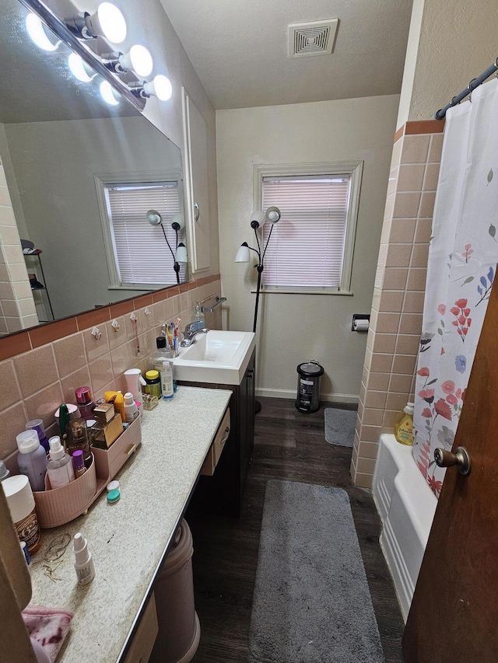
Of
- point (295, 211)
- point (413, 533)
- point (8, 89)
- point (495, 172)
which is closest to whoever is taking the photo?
point (8, 89)

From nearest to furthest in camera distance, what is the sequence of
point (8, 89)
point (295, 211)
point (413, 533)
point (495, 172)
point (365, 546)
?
point (8, 89)
point (495, 172)
point (413, 533)
point (365, 546)
point (295, 211)

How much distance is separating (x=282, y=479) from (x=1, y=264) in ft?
5.80

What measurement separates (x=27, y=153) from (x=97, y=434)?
75 cm

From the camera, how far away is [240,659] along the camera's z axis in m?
0.95

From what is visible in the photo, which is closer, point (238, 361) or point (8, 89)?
point (8, 89)

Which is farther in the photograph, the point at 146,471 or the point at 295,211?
the point at 295,211

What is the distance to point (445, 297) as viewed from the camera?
3.82ft

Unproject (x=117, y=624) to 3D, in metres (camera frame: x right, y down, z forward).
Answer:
(-0.22, 0.50, 0.45)

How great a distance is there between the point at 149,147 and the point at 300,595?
2.14m

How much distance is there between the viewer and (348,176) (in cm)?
214

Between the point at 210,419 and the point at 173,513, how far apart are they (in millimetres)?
376

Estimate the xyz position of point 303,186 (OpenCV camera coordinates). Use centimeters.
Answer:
(46, -123, 221)

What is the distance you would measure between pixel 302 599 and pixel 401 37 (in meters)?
2.89

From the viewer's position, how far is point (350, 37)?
57.9 inches

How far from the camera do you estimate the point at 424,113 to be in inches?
45.4

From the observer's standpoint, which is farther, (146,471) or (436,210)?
(436,210)

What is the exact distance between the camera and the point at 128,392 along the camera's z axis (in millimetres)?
1029

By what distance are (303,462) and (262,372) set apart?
3.28ft

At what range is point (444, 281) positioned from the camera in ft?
3.85

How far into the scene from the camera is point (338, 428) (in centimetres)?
222

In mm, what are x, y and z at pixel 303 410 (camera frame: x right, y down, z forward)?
(506, 736, 2453)

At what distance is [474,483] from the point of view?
2.08 ft
